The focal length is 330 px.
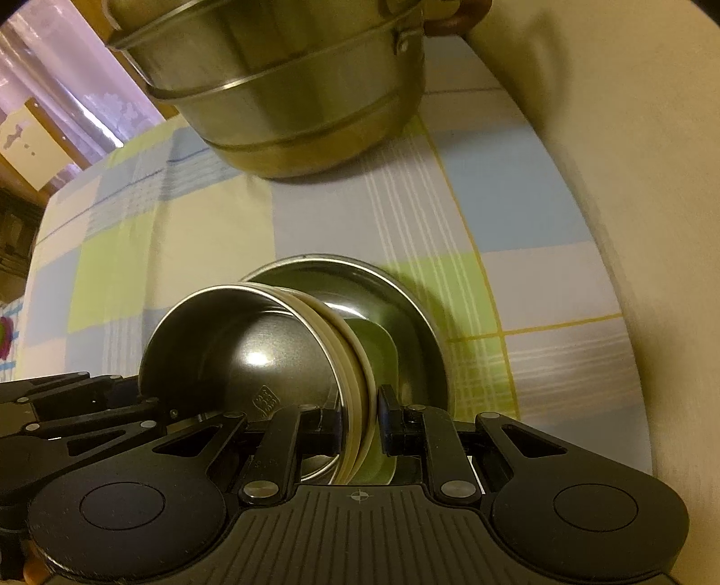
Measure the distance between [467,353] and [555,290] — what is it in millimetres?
96

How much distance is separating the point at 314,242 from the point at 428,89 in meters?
0.244

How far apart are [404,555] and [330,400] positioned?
0.113 meters

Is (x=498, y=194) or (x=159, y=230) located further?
(x=159, y=230)

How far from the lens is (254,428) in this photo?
3.53 inches

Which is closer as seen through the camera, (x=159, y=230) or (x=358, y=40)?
(x=358, y=40)

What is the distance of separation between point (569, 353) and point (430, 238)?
153mm

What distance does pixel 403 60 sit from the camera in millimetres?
223

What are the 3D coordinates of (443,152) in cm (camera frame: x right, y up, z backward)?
(8.7, 16.1, -30.8)

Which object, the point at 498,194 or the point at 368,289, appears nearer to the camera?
the point at 368,289

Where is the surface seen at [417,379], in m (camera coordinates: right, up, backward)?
(0.041, -0.047, -0.228)

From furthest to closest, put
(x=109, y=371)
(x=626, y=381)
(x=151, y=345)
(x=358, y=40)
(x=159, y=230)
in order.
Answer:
(x=159, y=230)
(x=109, y=371)
(x=626, y=381)
(x=358, y=40)
(x=151, y=345)

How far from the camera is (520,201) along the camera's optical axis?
27.7 cm

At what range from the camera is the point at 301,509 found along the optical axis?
5.1cm

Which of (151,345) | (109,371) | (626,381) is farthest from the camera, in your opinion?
(109,371)

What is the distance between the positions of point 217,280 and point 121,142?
1.596 meters

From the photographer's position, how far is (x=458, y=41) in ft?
1.195

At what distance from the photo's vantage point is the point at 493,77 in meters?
0.332

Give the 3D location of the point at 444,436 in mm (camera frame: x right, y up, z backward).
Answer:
(22, -32, -79)

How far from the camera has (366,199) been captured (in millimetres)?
308

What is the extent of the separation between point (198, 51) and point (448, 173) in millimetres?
248

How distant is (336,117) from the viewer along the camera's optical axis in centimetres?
24.6

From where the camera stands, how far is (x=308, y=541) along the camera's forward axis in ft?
0.143
